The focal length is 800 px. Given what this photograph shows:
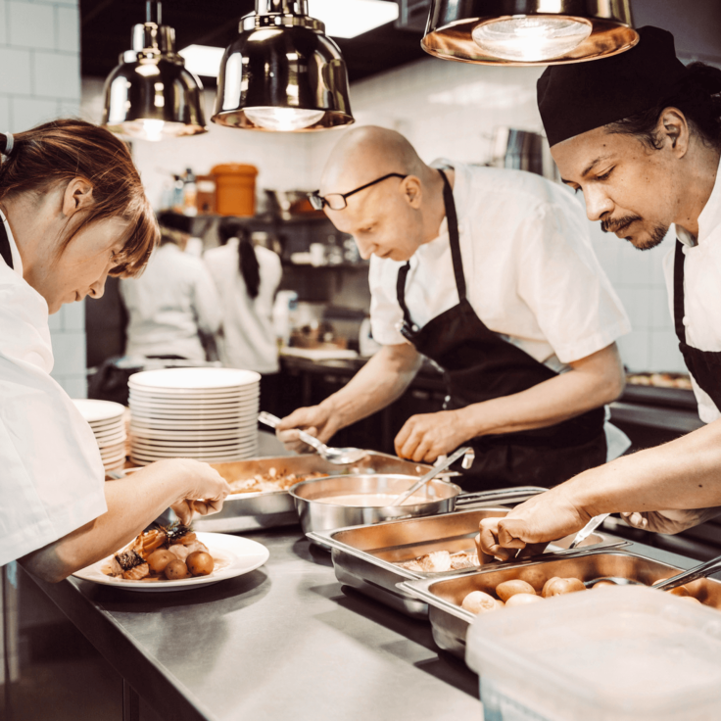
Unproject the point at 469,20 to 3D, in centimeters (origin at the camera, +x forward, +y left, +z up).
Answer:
(104, -14, 44)

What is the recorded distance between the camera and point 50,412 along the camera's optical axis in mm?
1204

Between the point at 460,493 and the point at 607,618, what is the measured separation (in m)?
1.10

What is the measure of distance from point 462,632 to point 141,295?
455 centimetres

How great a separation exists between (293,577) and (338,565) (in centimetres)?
16

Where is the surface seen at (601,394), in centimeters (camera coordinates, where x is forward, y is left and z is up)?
(214, -65, -9)

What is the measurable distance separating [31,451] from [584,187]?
3.86ft

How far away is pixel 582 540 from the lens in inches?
54.7

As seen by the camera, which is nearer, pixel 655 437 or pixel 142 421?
pixel 142 421

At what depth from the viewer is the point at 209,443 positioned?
2.31 metres

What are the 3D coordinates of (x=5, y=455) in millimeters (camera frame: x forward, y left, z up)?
(1161, 516, -137)

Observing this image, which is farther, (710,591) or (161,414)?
(161,414)

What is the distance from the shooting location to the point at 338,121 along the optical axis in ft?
6.55

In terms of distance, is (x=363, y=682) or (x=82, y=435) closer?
(x=363, y=682)

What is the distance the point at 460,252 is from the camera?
2.32 meters

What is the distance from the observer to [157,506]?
1.36 meters

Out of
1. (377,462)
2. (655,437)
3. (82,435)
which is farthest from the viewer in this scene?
(655,437)

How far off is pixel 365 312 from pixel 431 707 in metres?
5.84

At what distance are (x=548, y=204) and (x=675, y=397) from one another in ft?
5.42

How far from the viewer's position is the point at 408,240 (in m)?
2.30

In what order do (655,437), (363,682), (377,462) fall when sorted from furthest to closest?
(655,437)
(377,462)
(363,682)

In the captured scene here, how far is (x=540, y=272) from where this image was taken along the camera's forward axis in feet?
7.06

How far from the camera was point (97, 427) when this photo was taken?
2.13 m
